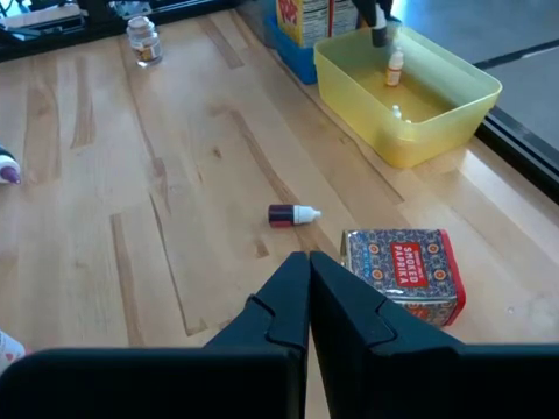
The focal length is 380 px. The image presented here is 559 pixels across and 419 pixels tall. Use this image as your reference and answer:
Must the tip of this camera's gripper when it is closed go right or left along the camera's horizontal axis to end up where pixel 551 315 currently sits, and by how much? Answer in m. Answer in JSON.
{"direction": "right", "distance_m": 0.202}

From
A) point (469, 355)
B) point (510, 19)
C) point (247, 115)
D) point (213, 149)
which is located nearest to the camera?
point (469, 355)

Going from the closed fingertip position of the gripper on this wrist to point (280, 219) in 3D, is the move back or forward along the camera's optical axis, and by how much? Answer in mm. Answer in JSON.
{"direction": "forward", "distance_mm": 245}

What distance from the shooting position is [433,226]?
0.354m

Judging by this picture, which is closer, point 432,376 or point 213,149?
point 432,376

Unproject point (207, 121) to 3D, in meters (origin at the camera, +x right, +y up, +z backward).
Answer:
(-0.089, 0.110, -0.473)

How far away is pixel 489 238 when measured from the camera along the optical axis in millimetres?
342

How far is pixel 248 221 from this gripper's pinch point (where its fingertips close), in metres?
0.263

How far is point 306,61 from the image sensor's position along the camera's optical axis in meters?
0.483

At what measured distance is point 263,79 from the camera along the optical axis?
528 millimetres

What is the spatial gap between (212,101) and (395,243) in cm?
32.1

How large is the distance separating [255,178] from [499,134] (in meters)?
0.268

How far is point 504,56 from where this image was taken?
2.029 m

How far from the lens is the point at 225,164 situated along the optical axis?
42.1 centimetres

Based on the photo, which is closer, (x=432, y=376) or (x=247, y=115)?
(x=432, y=376)

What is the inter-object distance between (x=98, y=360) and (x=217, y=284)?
0.299m

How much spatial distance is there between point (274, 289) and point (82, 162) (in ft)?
1.409

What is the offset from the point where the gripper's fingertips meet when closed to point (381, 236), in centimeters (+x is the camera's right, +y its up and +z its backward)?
(6.9, -0.2, -18.6)

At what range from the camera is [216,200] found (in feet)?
1.276

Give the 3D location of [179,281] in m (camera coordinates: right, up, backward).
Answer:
(-0.087, -0.062, -0.331)

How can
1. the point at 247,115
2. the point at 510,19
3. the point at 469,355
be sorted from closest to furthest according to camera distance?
the point at 469,355, the point at 247,115, the point at 510,19

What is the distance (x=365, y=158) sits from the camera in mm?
416

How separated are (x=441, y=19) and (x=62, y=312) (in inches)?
104.52

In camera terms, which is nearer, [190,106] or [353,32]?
[353,32]

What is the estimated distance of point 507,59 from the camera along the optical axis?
2.022m

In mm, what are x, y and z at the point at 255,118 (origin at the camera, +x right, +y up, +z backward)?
(-30, 114, -473)

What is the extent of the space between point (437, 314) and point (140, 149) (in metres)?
0.360
